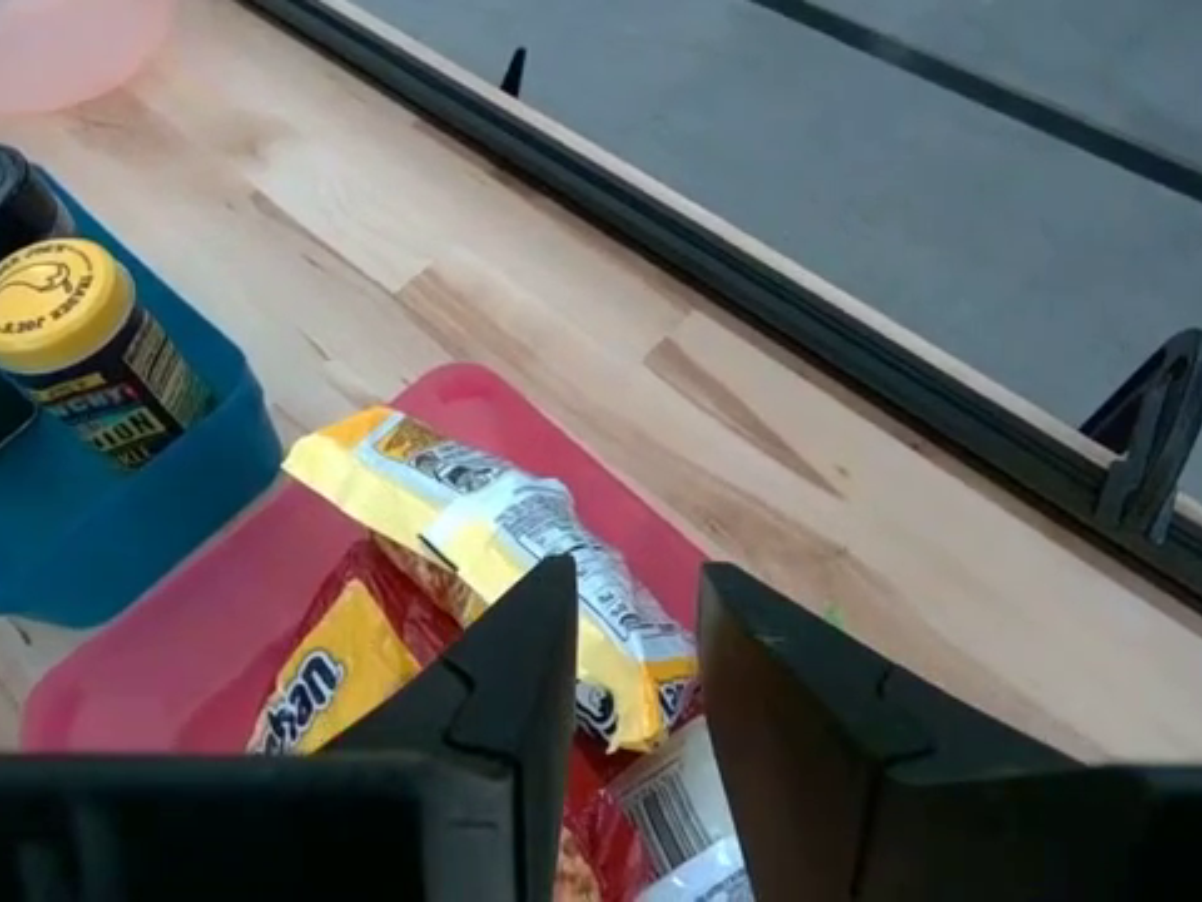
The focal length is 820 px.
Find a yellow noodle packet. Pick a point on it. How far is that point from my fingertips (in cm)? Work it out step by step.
Where the fingertips would meet: pixel (645, 596), depth ≈ 10.9 cm
Yellow noodle packet: pixel (477, 514), depth ≈ 20.4 cm
Forward = object depth - fingertip depth = 20.4 - 10.9 = 9.5 cm
Right of the fingertips ≈ -3.3 cm
Down from the fingertips ≈ -0.4 cm
Total distance = √(forward² + right² + down²) = √(9.5² + (-3.3)² + (-0.4)²) = 10.1 cm
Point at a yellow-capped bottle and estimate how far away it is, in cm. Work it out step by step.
Location: (66, 329)
Edge pixels: (30, 396), (141, 306)
Span in pixels = √((141 - 30)² + (396 - 306)²) = 143 px
True span ≈ 4.7 cm
Depth = focal length · true span / span in pixels = 820 · 4.7 / 143 = 27.0 cm
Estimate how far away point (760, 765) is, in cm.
8.0
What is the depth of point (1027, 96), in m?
1.71
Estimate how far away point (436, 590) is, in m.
0.21
